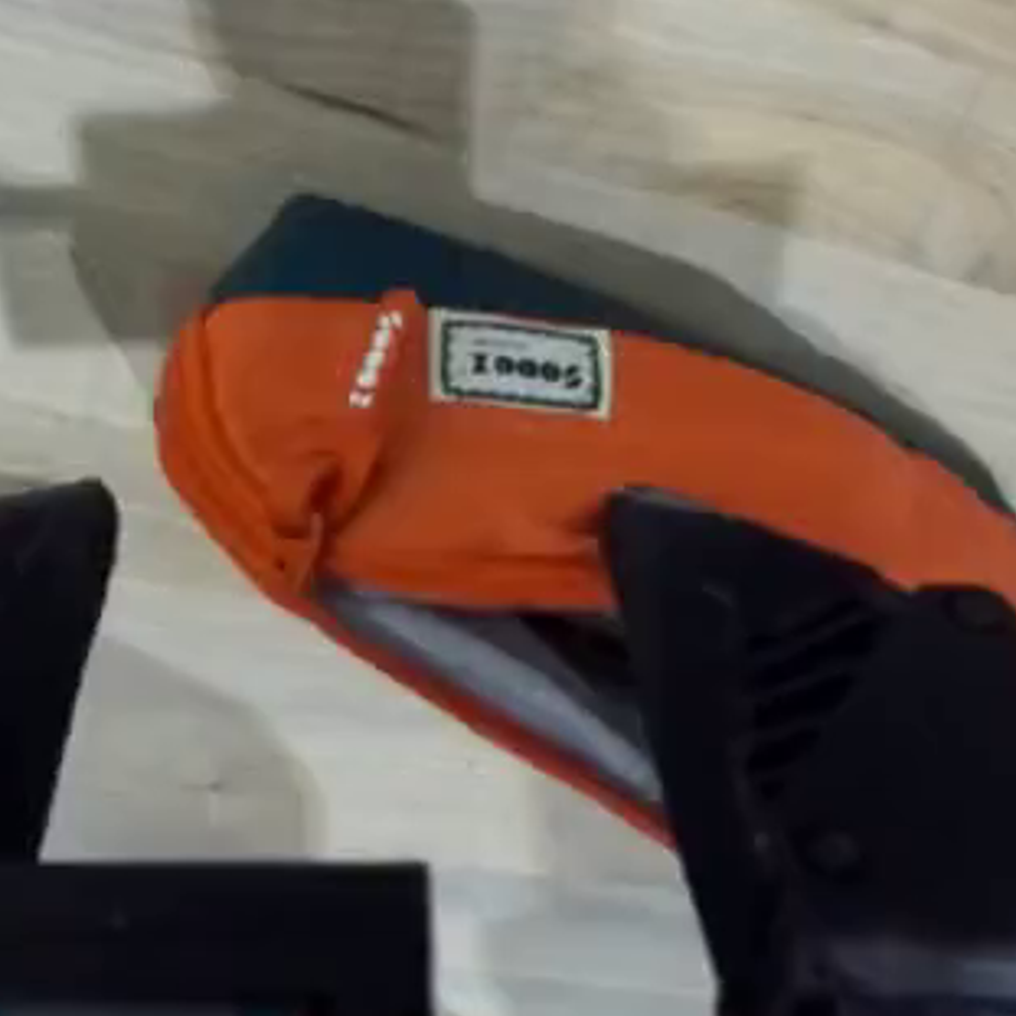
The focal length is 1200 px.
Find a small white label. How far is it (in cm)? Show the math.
Pixel: (508, 360)
Opposite edges: (431, 353), (610, 373)
Span in pixels = √((610 - 431)² + (373 - 353)²) = 180 px
Actual span ≈ 3.7 cm
Distance = focal length · actual span / span in pixels = 1200 · 3.7 / 180 = 24.7 cm
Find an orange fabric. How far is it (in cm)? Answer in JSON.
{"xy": [426, 498], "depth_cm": 21.3}
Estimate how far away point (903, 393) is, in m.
0.30
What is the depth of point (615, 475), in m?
0.23
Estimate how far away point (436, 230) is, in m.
0.27
